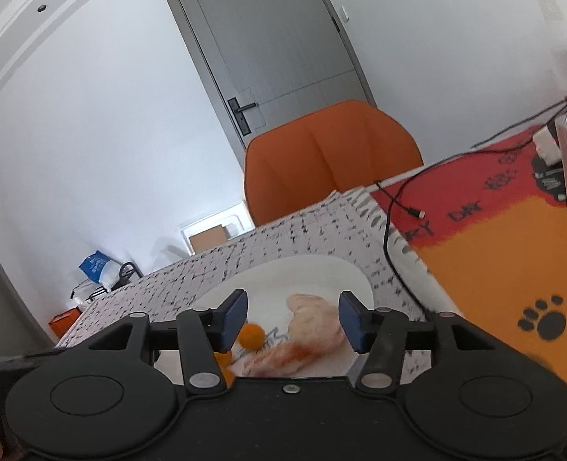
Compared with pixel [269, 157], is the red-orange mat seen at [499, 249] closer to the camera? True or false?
true
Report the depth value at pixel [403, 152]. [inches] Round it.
approx. 27 inches
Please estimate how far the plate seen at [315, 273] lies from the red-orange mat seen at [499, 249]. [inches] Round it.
approx. 7 inches
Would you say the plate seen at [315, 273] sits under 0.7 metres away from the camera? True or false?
true
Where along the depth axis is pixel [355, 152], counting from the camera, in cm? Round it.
approx. 76 centimetres
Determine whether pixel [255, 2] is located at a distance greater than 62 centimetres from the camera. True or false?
true
